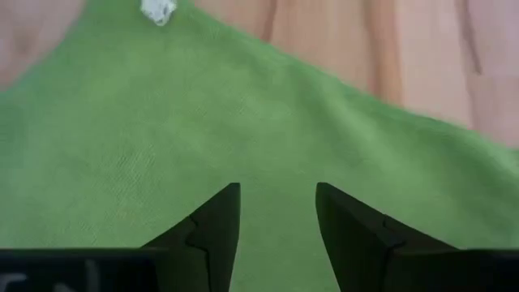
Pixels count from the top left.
distance left right from fingers to the green microfiber towel @ (159, 113) (cm)? Answer in a sentence.

It's 7.6 centimeters to the left.

Quick check: fingertips to the green microfiber towel @ (159, 113), along the approach axis, how far (cm)? Tell me briefly.

Roughly 7.6 centimeters ahead of the tips.

